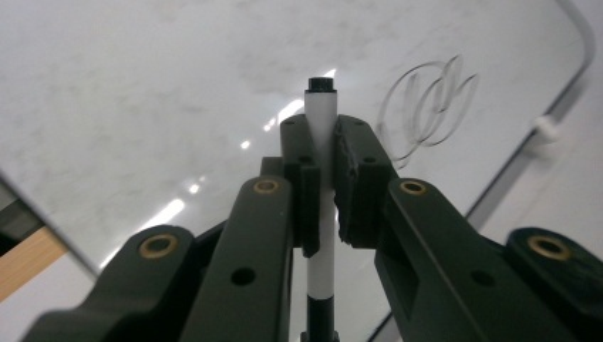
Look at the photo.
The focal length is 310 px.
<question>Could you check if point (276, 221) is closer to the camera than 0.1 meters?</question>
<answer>Yes.</answer>
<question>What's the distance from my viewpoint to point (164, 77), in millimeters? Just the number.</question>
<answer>174</answer>
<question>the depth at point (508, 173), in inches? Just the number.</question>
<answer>10.0</answer>
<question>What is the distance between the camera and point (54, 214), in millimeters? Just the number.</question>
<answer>151</answer>
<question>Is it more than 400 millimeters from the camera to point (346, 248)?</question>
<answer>No.</answer>
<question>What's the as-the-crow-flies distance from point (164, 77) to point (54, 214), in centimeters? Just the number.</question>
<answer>8.9</answer>
